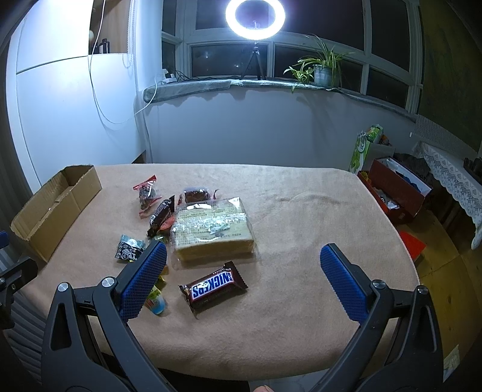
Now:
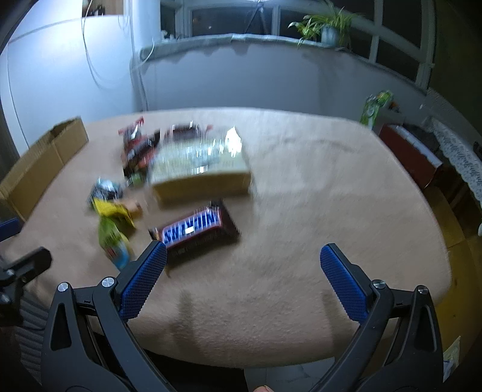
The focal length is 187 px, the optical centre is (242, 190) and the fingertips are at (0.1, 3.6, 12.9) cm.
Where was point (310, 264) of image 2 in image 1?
[298, 306]
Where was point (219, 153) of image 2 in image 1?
[229, 223]
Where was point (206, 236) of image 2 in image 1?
[223, 290]
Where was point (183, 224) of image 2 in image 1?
[205, 281]
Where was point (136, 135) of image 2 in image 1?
[151, 194]
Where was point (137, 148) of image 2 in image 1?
[156, 209]
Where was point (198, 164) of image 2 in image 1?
[213, 233]
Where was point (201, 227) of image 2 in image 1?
[219, 283]
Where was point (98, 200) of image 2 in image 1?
[127, 257]
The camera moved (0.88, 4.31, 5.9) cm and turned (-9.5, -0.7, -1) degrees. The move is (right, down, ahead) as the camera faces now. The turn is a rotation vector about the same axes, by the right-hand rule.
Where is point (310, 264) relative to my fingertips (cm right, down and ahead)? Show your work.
Same point in image 1: (298, 306)
Lens distortion: too large to triangulate
Depth by eye ≈ 14.3 cm
Right of the camera ≈ 5.8 cm
Down from the camera ≈ 6.3 cm
From the fingertips = (right, down, depth) - fingertips = (5.8, 6.3, 14.3) - (0.1, 3.6, 12.9) = (5.7, 2.7, 1.4) cm
Is that point where the fingertips would close? no
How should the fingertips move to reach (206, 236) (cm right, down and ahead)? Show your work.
Same point in image 1: (223, 290)
Lens distortion: large, but it has little effect on this depth
Corrected for the turn = (223, 290) rotated by (9.5, 0.7, 1) degrees = (225, 253)
Disparity in x = 225 - 206 = 19 px
Pixels from centre = 225 - 242 = -17 px
Depth = (focal length × move right - pixels from centre × move ahead) / disparity = (187 × 0.88 - (-17) × 5.9) / 19 = (164.56 - (-100.3)) / 19 = 264.86 / 19 = 13.9 cm
Right of the camera = (x - centre x) × depth / focal length = (206 - 242) × 13.9 / 187 = -2.7 cm
Down from the camera = (y - centre y) × depth / focal length = (236 - 190) × 13.9 / 187 = 3.4 cm
From the fingertips = (right, down, depth) - fingertips = (-2.7, 3.4, 13.9) - (0.1, 3.6, 12.9) = (-2.8, -0.2, 1.0) cm
Is that point where the fingertips would close? maybe
